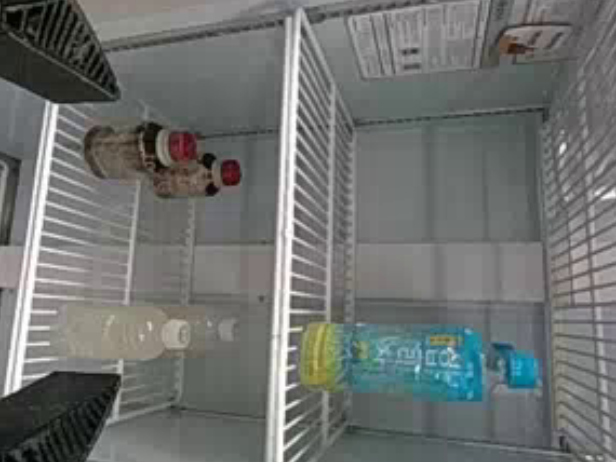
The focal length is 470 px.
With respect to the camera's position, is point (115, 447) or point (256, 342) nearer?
point (115, 447)

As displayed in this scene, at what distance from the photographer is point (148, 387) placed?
704mm

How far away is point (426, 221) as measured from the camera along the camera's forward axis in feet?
2.40

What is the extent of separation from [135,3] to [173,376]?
0.56 meters

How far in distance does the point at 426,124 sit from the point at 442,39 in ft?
0.73

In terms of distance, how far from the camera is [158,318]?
0.50 meters

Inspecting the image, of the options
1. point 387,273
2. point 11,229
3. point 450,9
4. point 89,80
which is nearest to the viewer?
point 89,80

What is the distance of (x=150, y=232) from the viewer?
75.3 centimetres

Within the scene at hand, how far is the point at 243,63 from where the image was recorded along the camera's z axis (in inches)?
22.72

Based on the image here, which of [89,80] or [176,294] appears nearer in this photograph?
[89,80]

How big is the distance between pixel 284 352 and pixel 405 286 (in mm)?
351

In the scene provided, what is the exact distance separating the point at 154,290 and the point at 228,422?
0.774 ft

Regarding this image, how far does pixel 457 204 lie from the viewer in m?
0.72

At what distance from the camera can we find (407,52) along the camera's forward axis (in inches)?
21.80

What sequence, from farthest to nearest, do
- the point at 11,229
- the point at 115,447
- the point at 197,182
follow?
the point at 11,229 > the point at 197,182 > the point at 115,447

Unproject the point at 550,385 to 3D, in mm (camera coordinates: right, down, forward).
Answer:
(325, 209, 639)

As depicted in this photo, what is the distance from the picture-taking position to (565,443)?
1.943 feet

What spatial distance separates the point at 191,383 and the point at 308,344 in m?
0.41

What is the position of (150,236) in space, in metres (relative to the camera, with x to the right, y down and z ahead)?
(-0.256, 0.009, 0.752)

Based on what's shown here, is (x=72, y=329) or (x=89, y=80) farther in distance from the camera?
(x=72, y=329)

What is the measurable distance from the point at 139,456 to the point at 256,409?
0.854 feet

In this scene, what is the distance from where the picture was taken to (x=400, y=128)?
29.55 inches

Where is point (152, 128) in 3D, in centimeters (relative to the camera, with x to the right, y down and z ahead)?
(-17.9, -11.8, 53.4)
